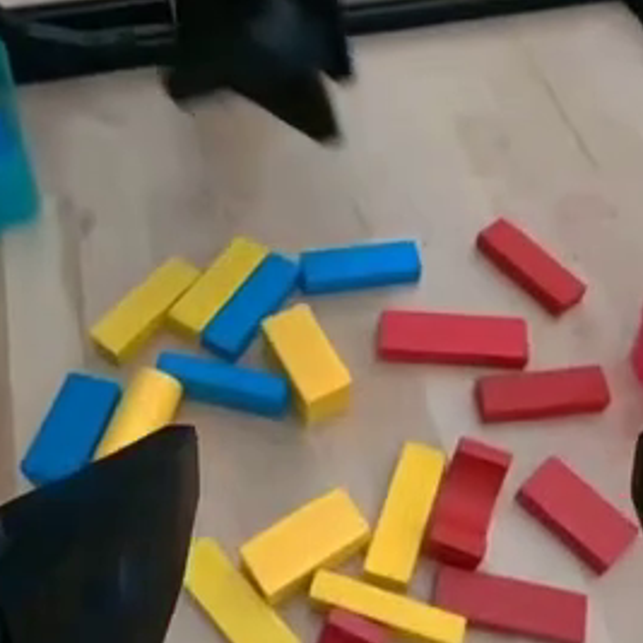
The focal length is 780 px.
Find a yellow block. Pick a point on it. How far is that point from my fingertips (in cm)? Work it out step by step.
Where the fingertips would meet: pixel (426, 454), depth ≈ 10.9 cm
Yellow block: pixel (309, 543), depth ≈ 38.8 cm
Forward = object depth − fingertip depth = 38.8 − 10.9 = 27.9 cm
Right of the fingertips ≈ -3.1 cm
Down from the fingertips ≈ 9.2 cm
Distance = √(forward² + right² + down²) = √(27.9² + (-3.1)² + 9.2²) = 29.5 cm
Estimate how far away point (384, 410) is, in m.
0.462
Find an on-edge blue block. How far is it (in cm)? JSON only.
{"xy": [266, 290], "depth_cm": 49.0}
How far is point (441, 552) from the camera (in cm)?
40.0
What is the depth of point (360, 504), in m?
0.430
